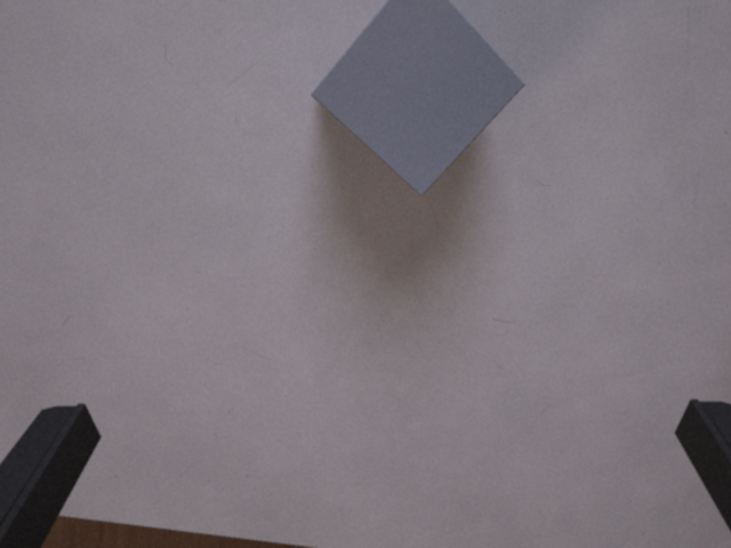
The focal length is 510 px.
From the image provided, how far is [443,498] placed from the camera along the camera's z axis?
0.744ft

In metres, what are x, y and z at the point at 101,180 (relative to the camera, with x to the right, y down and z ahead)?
(-0.087, -0.031, 0.172)

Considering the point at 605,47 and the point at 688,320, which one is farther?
the point at 688,320

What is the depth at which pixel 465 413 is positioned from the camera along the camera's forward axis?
0.212 meters

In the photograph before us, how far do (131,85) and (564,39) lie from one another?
13.8 cm

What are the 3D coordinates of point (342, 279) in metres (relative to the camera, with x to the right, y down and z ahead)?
(-0.008, 0.002, 0.189)

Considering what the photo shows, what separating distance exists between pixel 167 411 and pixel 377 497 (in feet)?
0.314

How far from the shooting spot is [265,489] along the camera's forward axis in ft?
0.720

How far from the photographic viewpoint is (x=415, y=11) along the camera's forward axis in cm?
12.4

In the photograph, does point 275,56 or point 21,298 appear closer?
point 275,56

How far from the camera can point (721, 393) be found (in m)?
0.216

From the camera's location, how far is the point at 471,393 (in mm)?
209

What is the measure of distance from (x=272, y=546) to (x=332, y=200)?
3.600 feet

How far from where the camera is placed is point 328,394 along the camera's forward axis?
20.5 centimetres

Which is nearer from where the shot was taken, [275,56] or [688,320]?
[275,56]

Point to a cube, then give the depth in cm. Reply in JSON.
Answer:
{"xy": [418, 88], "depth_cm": 13.0}

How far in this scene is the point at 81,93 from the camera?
0.163m

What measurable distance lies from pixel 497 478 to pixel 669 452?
0.079 meters
